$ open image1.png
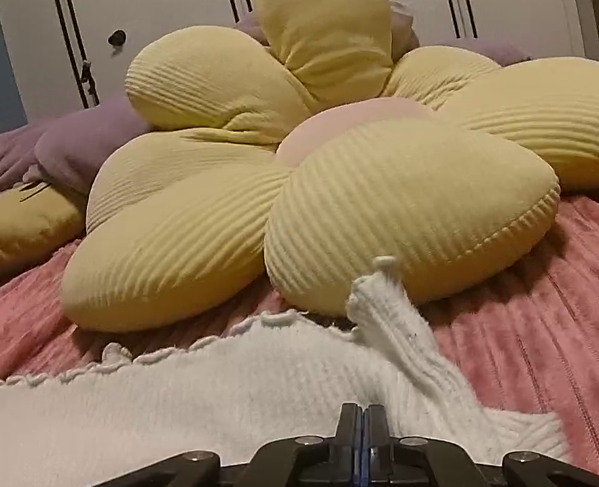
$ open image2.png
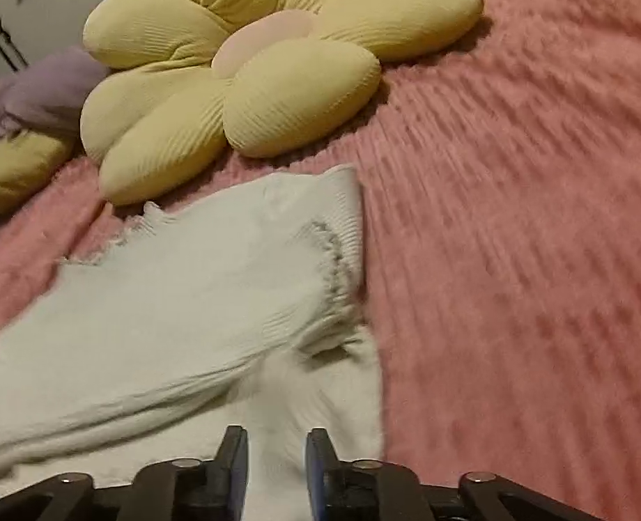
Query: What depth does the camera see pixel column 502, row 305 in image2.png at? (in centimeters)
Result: 23.1 cm, roughly.
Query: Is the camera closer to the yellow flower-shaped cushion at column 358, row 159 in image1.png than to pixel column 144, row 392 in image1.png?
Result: no
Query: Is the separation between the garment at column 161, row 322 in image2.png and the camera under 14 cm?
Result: no
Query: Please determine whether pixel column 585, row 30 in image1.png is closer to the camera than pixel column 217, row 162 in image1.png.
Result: no
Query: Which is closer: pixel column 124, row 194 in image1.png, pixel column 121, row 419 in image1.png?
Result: Pixel column 121, row 419 in image1.png, it seems.
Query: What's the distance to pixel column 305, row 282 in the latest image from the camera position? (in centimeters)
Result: Depth: 29.1 cm.
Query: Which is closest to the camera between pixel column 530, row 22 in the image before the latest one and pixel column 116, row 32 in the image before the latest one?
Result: Pretty sure it's pixel column 530, row 22 in the image before the latest one.
